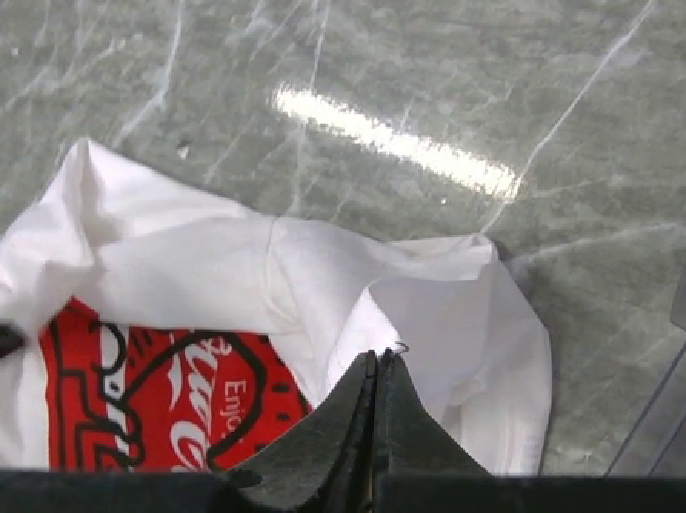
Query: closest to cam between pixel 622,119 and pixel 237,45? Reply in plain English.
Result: Depth-wise, of pixel 622,119 and pixel 237,45, the nearer is pixel 622,119.
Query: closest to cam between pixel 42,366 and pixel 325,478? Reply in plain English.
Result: Depth-wise, of pixel 42,366 and pixel 325,478, the nearer is pixel 325,478.
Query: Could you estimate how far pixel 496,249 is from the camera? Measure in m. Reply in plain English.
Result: In this image, the depth of pixel 496,249 is roughly 0.306 meters.
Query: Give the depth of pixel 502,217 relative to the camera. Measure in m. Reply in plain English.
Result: The depth at pixel 502,217 is 0.321 meters.
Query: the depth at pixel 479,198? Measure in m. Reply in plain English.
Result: Seen from the camera, pixel 479,198 lies at a depth of 0.327 meters.
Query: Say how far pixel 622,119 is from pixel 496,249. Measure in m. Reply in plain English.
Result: The segment joining pixel 622,119 and pixel 496,249 has a length of 0.090 meters.
